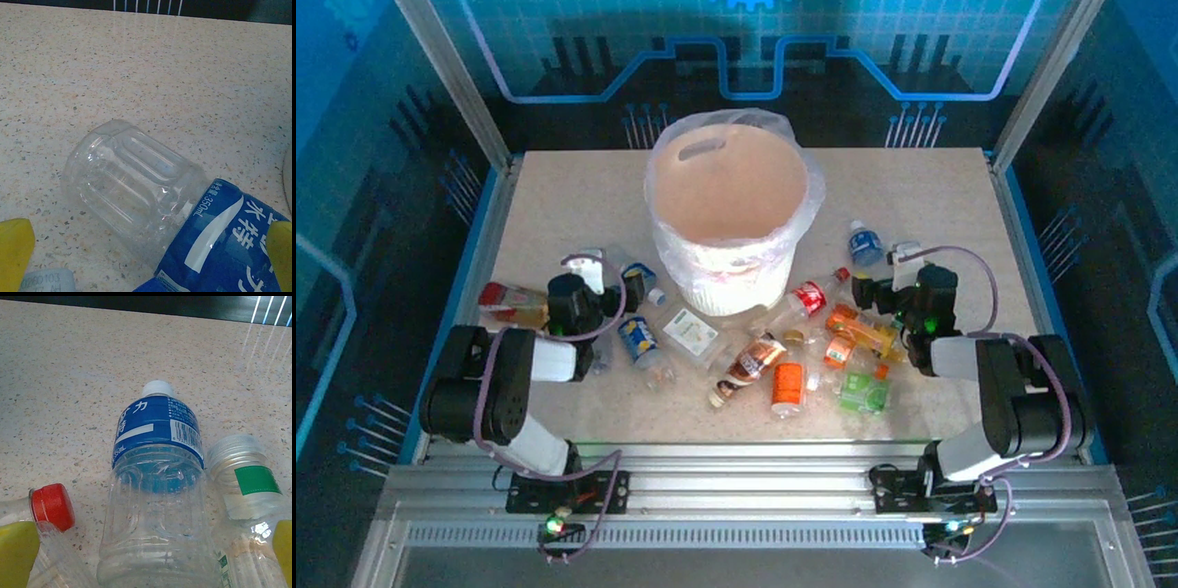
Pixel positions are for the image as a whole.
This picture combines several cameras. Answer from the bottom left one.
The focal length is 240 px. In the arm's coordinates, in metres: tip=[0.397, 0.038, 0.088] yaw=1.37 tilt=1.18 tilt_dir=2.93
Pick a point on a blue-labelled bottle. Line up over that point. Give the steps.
Blue-labelled bottle: pixel (153, 497)
Spot straight below the gripper: (153, 549)
Gap right in the picture ≈ 0.000 m
Gap up in the picture ≈ 0.026 m
Picture right, in the arm's axes = (cos(yaw), sin(yaw)) = (cos(1.37), sin(1.37)) = (0.199, 0.980)
Picture up, in the arm's axes = (-sin(yaw), cos(yaw)) = (-0.980, 0.199)
Move = gap right × picture right + gap up × picture up = 0.000 × (0.199, 0.980) + 0.026 × (-0.980, 0.199) = (-0.025, 0.005) m
Goal = tip + move = (0.397, 0.038) + (-0.025, 0.005) = (0.372, 0.043) m
Distance to move = √((-0.025)² + 0.005²) = 0.025 m
Lined up before moving (within 0.02 m)? 0.025 ≥ 0.02, so no
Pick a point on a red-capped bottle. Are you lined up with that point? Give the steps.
Red-capped bottle: pixel (52, 506)
Spot straight below the gripper: (153, 549)
Gap right in the picture ≈ -0.059 m
Gap up in the picture ≈ 0.030 m
Picture right, in the arm's axes = (cos(yaw), sin(yaw)) = (cos(1.37), sin(1.37)) = (0.199, 0.980)
Picture up, in the arm's axes = (-sin(yaw), cos(yaw)) = (-0.980, 0.199)
Move = gap right × picture right + gap up × picture up = -0.059 × (0.199, 0.980) + 0.030 × (-0.980, 0.199) = (-0.041, -0.052) m
Goal = tip + move = (0.397, 0.038) + (-0.041, -0.052) = (0.356, -0.014) m
Distance to move = √((-0.041)² + (-0.052)²) = 0.066 m
Lined up (within 0.02 m)? 0.066 ≥ 0.02, so no
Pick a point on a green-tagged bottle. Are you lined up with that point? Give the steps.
Green-tagged bottle: pixel (247, 485)
Spot straight below the gripper: (153, 549)
Gap right in the picture ≈ 0.056 m
Gap up in the picture ≈ 0.040 m
Picture right, in the arm's axes = (cos(yaw), sin(yaw)) = (cos(1.37), sin(1.37)) = (0.199, 0.980)
Picture up, in the arm's axes = (-sin(yaw), cos(yaw)) = (-0.980, 0.199)
Move = gap right × picture right + gap up × picture up = 0.056 × (0.199, 0.980) + 0.040 × (-0.980, 0.199) = (-0.028, 0.063) m
Goal = tip + move = (0.397, 0.038) + (-0.028, 0.063) = (0.369, 0.101) m
Distance to move = √((-0.028)² + 0.063²) = 0.069 m
Lined up (within 0.02 m)? 0.069 ≥ 0.02, so no
